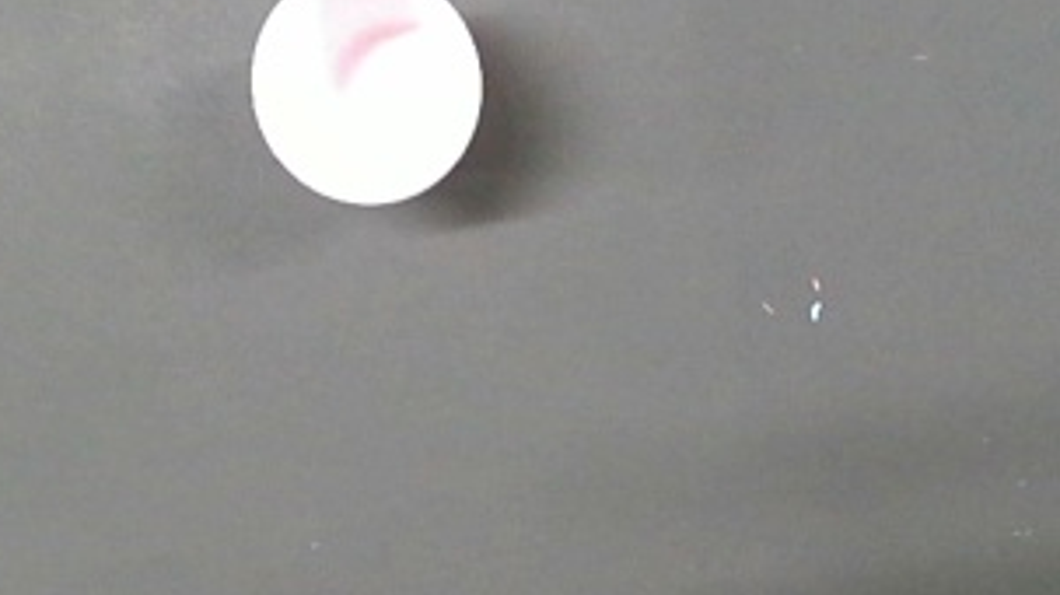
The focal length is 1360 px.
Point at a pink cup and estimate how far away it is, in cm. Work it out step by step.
Location: (372, 85)
Edges: (250, 84), (484, 84)
Apparent span = 484 − 250 = 234 px
Actual span ≈ 7.9 cm
Depth = focal length × actual span ÷ apparent span = 1360 × 7.9 ÷ 234 = 45.9 cm
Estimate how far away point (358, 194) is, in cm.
44.6
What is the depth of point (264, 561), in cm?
56.3
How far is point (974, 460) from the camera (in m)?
0.550
